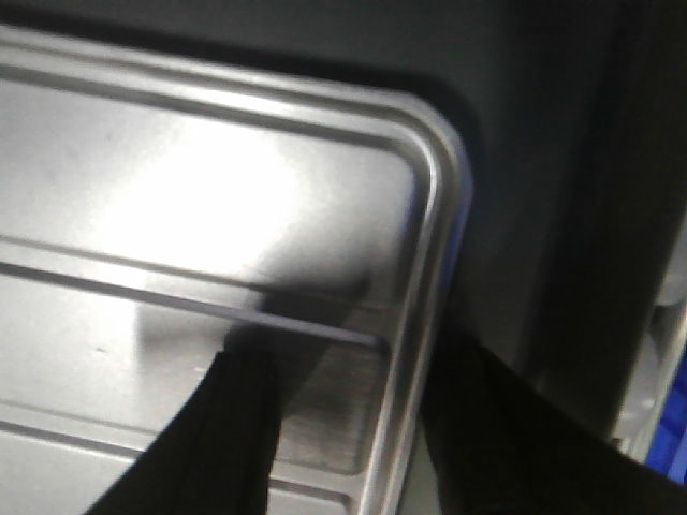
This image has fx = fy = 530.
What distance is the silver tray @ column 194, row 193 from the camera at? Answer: The camera is 10.2 centimetres from the silver tray @ column 194, row 193.
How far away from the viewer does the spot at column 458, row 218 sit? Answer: It's 10.1 centimetres away.
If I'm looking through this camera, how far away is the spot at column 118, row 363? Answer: Roughly 11.5 centimetres from the viewpoint.
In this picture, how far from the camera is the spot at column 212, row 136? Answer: Around 9.9 centimetres.
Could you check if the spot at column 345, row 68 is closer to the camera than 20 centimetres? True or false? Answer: true
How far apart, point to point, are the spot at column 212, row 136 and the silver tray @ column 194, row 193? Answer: Looks like 1.2 centimetres.
